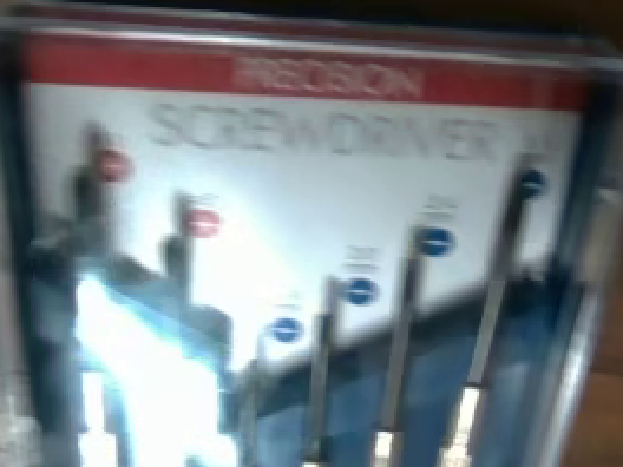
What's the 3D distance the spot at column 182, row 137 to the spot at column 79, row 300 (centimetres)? around 2.7 cm
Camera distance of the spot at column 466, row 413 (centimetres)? around 11.0 cm
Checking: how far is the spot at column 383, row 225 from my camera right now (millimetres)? around 96 mm
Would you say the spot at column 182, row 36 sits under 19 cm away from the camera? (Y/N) Y
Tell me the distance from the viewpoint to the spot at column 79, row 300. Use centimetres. around 10.1 cm
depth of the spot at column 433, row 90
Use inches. around 3.5 in
